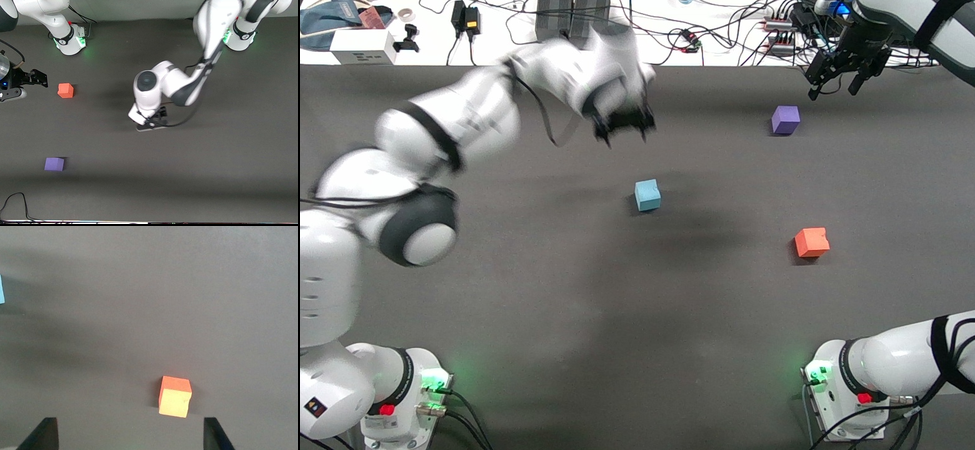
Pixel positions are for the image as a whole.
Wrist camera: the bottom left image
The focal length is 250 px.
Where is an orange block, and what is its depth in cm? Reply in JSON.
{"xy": [175, 397], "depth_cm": 52.7}
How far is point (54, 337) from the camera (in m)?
0.564
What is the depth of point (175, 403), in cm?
53.0
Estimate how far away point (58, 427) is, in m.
0.629
